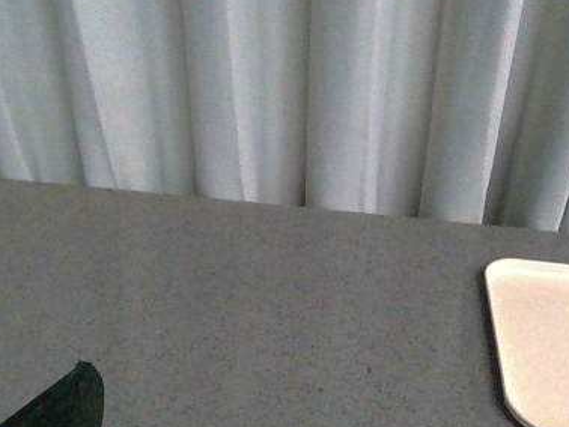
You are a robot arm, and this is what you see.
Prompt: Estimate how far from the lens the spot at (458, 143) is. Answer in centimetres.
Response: ~62.5cm

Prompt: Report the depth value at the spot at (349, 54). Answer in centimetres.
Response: ~59.6cm

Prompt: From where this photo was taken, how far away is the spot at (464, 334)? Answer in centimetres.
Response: ~49.0cm

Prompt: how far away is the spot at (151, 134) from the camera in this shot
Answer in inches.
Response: ~28.1in

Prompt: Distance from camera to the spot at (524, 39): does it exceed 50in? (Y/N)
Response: N

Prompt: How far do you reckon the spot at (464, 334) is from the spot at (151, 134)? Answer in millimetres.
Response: ~424mm

